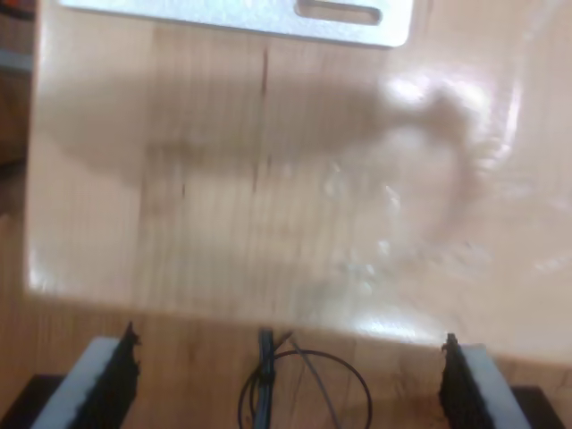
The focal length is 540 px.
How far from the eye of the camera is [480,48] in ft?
0.65

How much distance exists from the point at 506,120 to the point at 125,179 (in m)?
0.14

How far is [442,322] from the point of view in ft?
0.71

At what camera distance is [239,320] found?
21.8 centimetres

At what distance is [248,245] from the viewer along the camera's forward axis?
0.693 feet

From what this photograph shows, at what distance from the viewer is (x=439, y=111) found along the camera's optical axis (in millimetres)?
202

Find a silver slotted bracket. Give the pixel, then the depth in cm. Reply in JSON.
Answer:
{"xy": [242, 18], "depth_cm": 19.1}

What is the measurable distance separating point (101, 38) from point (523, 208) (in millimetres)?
168

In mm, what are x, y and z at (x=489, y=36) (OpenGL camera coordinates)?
(71, 63, -197)

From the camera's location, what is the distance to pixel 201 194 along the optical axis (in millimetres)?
207

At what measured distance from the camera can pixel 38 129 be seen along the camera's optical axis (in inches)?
7.95

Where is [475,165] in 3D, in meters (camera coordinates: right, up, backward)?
(0.069, 0.018, -0.206)

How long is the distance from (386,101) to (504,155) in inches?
1.93

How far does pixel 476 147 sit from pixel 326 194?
58mm

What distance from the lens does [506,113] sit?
20.2 cm
